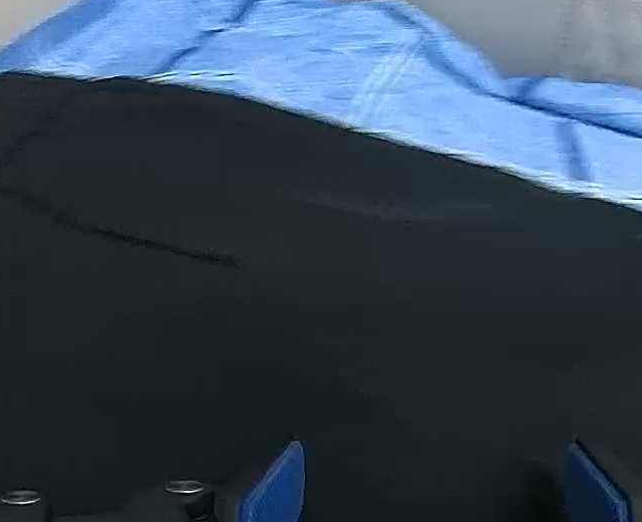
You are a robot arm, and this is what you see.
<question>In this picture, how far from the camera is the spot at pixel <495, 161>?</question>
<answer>It's roughly 345 mm from the lens.</answer>
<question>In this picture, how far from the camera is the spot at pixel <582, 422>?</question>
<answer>It's roughly 198 mm from the lens.</answer>
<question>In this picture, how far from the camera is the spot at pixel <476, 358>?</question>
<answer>It's roughly 209 mm from the lens.</answer>
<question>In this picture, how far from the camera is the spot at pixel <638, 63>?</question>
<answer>It's roughly 457 mm from the lens.</answer>
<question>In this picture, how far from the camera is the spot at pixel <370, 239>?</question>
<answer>It's roughly 237 mm from the lens.</answer>
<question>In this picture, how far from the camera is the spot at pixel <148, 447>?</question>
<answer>It's roughly 170 mm from the lens.</answer>
